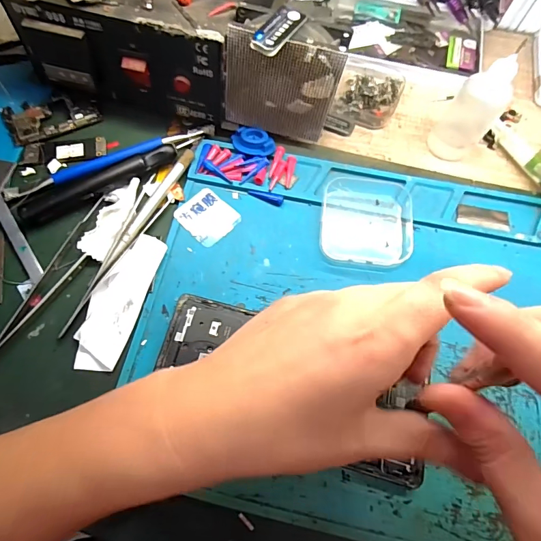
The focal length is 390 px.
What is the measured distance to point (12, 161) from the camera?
29.0cm

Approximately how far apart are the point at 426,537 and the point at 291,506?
0.239ft

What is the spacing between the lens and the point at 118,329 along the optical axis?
0.25 metres

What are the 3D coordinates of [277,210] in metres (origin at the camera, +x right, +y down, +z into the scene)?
(0.004, -0.046, 0.296)

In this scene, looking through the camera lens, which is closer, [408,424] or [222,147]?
[408,424]

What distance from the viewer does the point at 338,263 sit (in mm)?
282

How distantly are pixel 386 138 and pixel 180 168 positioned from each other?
0.18m

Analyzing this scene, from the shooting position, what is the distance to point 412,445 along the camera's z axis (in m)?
0.18

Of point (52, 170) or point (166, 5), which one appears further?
point (52, 170)

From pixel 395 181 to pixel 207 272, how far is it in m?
0.16

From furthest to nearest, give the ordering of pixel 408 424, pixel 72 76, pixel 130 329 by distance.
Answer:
pixel 72 76 > pixel 130 329 > pixel 408 424

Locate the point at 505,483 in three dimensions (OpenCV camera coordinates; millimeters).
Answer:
(86, 78, 154)

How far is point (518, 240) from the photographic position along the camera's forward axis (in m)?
0.30

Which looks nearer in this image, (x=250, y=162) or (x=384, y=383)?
(x=384, y=383)

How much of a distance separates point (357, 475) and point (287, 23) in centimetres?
27.8

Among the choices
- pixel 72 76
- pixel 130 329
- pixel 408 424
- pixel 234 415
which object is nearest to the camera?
pixel 234 415

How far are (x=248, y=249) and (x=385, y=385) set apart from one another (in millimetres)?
148

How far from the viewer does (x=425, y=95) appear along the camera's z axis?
36.2cm

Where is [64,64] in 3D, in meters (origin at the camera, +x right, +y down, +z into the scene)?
(-0.156, -0.156, 0.279)

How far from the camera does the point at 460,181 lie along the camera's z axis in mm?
322

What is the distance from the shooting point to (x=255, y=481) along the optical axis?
0.22 metres

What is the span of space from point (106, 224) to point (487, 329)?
0.767 ft

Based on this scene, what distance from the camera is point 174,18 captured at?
0.25m
